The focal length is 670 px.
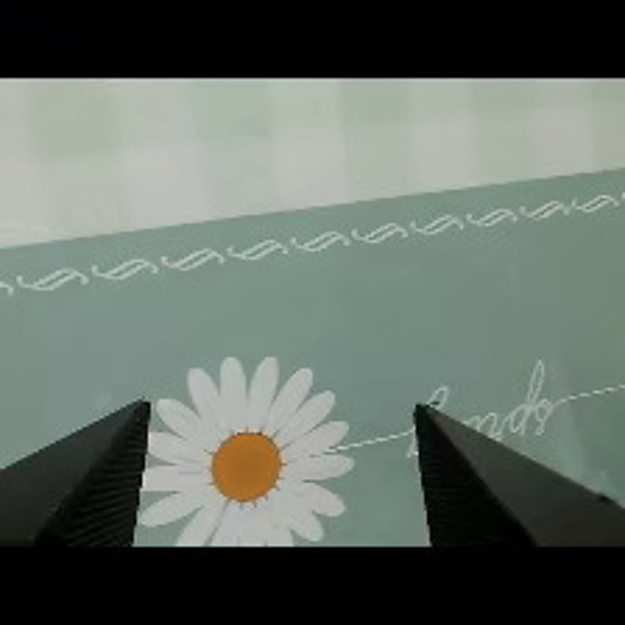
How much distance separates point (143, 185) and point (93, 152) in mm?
29

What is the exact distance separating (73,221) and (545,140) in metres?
0.272

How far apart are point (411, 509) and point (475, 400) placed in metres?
0.075

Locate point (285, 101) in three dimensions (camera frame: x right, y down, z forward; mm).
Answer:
(-3, -117, 355)

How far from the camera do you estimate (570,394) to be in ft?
1.367

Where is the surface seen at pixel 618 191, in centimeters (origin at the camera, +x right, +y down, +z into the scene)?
(20.2, -8.2, 41.4)

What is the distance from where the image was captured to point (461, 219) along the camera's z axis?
38.8cm

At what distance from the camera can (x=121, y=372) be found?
34.6 centimetres

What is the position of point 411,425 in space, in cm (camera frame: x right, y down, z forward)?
(7.0, 6.0, 39.0)

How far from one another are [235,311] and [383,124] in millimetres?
132

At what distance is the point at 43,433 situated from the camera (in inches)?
13.34

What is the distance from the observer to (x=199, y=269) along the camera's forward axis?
0.352 metres

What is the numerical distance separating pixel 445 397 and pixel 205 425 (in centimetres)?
14.2

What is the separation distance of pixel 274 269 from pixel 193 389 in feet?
0.254

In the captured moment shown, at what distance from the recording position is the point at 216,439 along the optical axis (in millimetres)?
361

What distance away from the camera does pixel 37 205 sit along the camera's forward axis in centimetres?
33.0

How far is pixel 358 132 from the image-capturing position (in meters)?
0.367

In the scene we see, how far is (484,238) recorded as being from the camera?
39.3cm
